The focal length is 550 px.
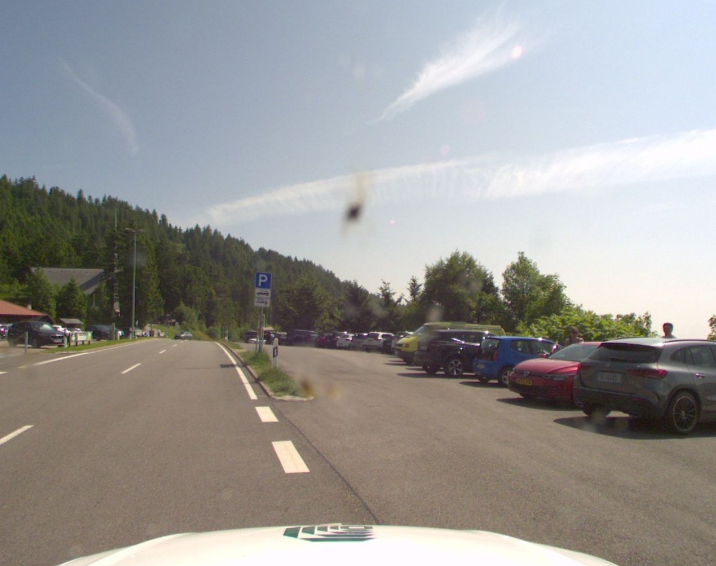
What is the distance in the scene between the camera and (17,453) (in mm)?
5974

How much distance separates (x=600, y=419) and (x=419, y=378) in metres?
7.21

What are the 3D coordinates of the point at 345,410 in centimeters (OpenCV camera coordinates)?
(-24, 224, 964)

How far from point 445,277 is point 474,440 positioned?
131ft

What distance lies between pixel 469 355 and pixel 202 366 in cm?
921

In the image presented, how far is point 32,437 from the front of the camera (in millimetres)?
6813

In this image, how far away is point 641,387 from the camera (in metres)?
9.17

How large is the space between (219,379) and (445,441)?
28.4 ft

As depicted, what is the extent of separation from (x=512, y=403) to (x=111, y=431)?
27.4ft

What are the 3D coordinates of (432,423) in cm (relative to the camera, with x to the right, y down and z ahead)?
(117, 222, 874)

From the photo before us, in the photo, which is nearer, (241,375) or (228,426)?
(228,426)

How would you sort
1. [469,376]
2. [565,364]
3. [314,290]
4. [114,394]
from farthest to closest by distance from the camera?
[314,290], [469,376], [565,364], [114,394]

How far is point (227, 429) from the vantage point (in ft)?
24.8

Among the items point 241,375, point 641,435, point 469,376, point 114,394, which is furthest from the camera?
point 469,376

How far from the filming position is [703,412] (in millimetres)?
9485

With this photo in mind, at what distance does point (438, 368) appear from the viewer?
64.5 feet

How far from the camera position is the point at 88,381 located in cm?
1329

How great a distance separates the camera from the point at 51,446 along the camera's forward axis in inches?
252

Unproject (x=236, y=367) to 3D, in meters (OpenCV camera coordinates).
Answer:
(-4.31, 2.90, 18.76)

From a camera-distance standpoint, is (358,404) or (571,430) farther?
(358,404)

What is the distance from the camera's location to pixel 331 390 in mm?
12909

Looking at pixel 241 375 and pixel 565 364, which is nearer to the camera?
pixel 565 364

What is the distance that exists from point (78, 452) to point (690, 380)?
30.3 ft
